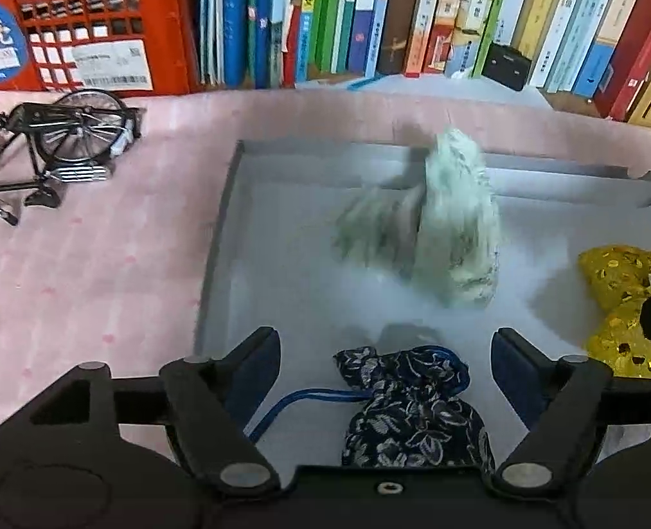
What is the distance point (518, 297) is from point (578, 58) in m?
0.246

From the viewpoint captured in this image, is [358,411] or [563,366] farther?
[358,411]

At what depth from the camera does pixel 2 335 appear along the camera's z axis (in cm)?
22.1

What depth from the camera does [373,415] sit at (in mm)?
187

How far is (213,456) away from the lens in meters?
0.068

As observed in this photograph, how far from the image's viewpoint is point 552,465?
6.0cm

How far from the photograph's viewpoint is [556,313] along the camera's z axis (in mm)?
242

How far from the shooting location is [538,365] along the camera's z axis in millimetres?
108

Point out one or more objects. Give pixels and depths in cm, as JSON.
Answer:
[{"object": "dark floral pouch", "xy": [414, 409], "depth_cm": 18.6}, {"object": "grey tray", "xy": [223, 227], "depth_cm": 23.3}, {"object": "pink cloth", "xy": [38, 297], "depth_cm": 23.5}, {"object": "small model bicycle", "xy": [19, 155], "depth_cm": 27.9}, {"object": "red crate", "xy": [38, 27], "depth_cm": 27.1}]

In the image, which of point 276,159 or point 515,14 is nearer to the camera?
point 276,159

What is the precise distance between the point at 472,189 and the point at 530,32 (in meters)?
0.206

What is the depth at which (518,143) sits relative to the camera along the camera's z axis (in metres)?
0.324

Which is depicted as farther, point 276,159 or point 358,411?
point 276,159

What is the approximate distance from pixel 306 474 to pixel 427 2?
33.9 cm

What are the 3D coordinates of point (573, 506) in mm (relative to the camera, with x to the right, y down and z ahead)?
(31, 32, 51)

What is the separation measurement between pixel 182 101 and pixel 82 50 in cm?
8.8

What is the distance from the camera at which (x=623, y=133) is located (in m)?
0.340

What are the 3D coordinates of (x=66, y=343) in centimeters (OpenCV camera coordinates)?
(-13.6, 4.3, 22.3)
